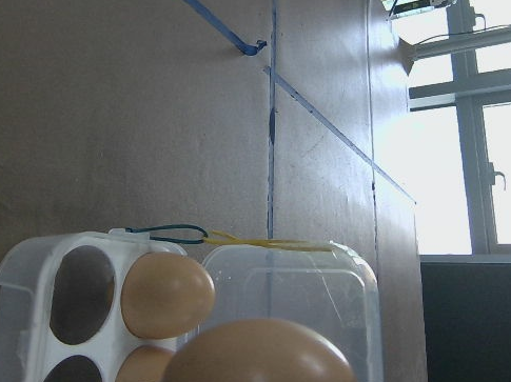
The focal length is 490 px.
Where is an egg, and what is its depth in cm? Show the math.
Pixel: (166, 289)
Opposite edges: (121, 295), (214, 295)
Span in pixels = 214 - 121 = 93 px
True span ≈ 4.6 cm
Distance from the camera = focal length · true span / span in pixels = 490 · 4.6 / 93 = 24.2 cm
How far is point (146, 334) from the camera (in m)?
0.242
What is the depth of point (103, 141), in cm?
28.4
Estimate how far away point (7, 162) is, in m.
0.228
